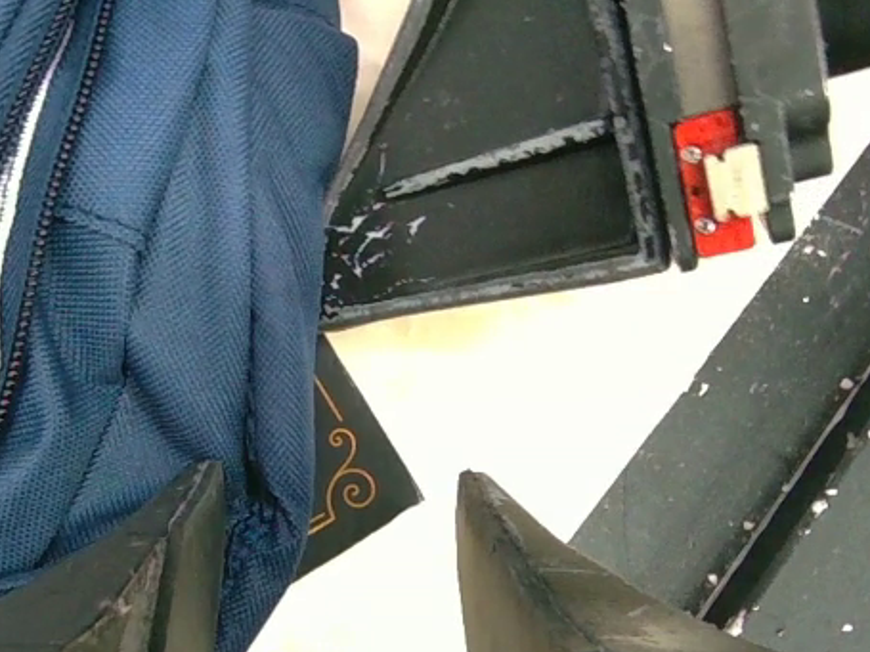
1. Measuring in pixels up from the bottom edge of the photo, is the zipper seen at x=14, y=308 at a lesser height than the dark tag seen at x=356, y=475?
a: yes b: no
b
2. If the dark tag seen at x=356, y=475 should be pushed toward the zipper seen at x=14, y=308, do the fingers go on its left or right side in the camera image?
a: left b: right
b
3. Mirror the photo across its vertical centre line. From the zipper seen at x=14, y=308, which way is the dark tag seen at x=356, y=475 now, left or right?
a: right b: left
b
